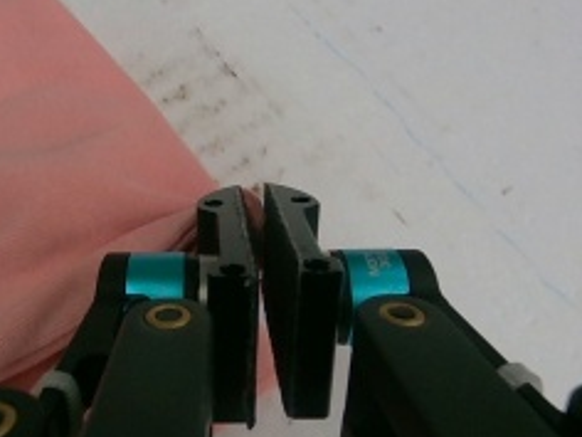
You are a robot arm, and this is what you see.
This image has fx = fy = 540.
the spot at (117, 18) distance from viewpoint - 19.1cm
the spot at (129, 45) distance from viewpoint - 18.7cm
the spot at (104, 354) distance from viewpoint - 7.2cm
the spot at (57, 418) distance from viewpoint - 5.8cm
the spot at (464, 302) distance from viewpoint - 17.0cm
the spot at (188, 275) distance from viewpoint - 8.8cm
